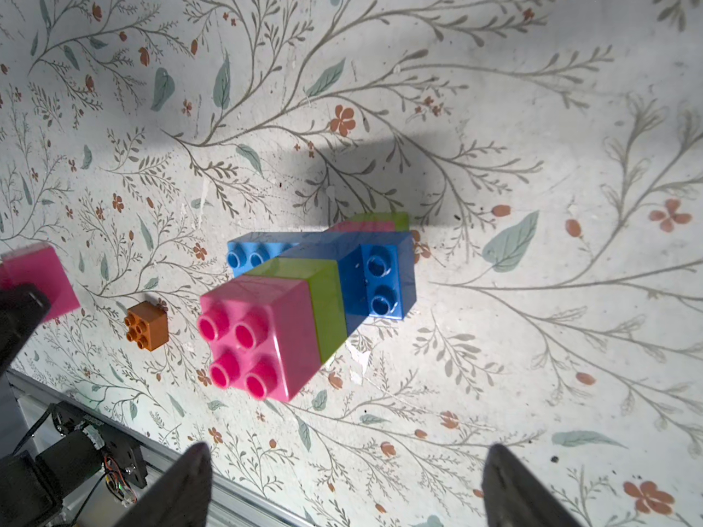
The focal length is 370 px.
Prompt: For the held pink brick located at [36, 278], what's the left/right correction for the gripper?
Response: Left: 15.0 centimeters.

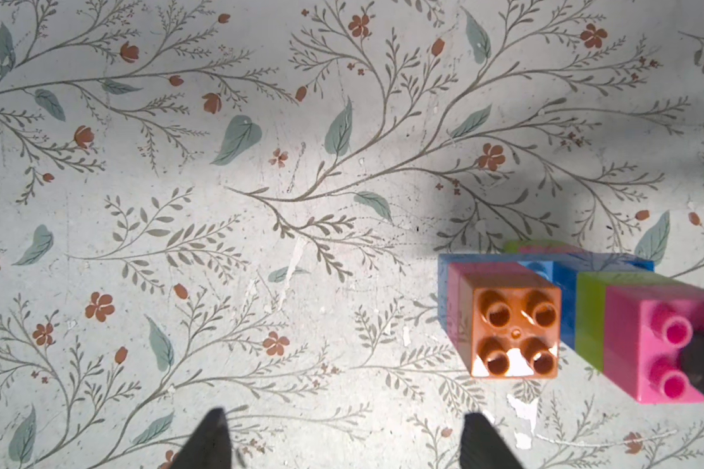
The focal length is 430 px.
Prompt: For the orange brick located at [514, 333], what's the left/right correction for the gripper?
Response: Right: 5.6 centimeters.

